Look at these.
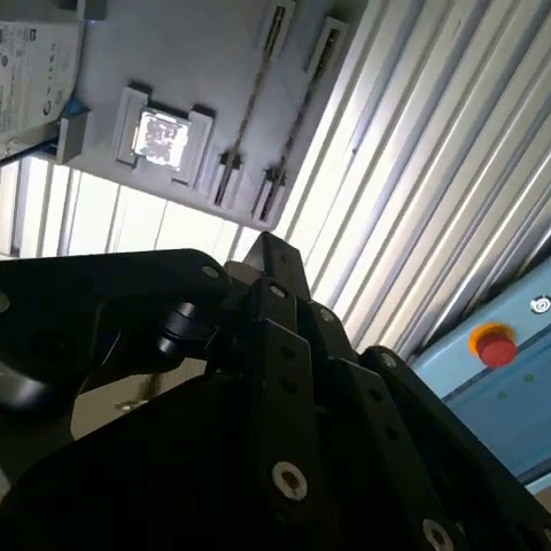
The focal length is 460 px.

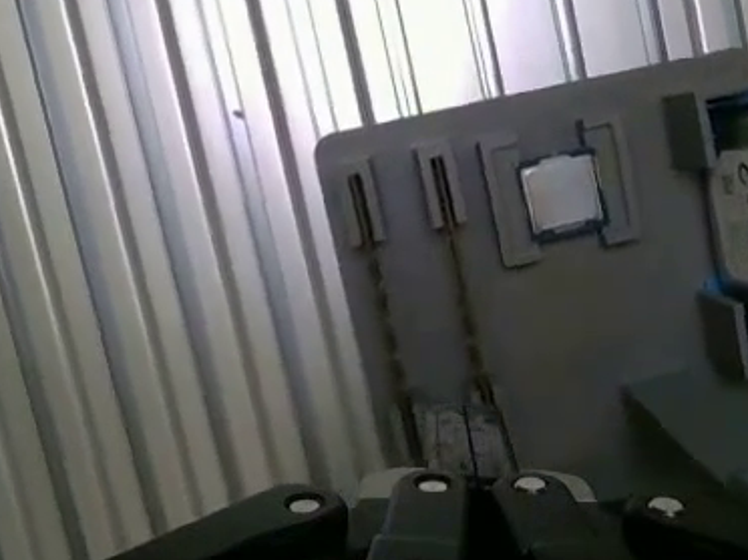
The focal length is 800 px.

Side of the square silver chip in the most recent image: right.
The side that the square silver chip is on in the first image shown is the left.
